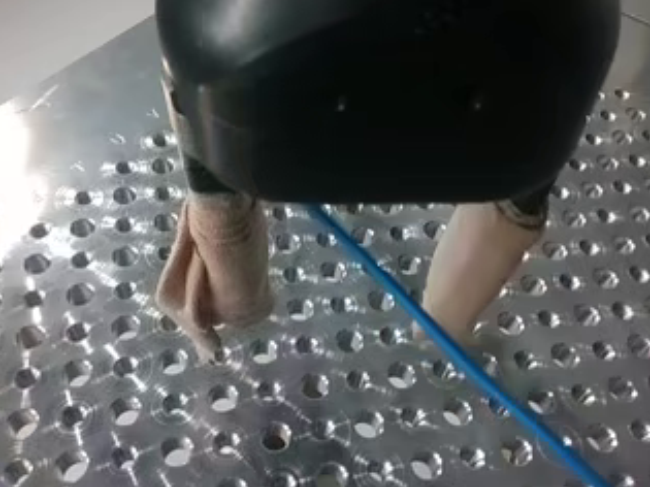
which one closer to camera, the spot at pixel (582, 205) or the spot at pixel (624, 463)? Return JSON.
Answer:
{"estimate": "spot at pixel (624, 463)"}
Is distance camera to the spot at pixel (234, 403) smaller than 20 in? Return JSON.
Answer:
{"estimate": true}
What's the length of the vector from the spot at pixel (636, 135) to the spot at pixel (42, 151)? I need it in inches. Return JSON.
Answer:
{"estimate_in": 9.9}
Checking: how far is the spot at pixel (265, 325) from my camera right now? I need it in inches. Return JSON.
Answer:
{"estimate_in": 8.1}
